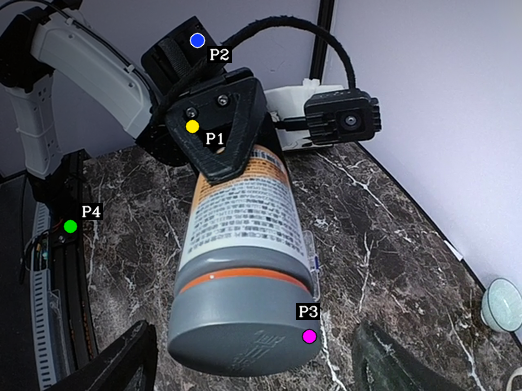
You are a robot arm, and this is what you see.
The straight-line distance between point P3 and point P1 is 13.7 cm.
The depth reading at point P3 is 7.3 cm.
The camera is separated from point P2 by 21.9 cm.
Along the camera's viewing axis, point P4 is 49.5 cm out.
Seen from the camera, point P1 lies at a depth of 16.7 cm.
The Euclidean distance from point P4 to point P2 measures 47.6 cm.
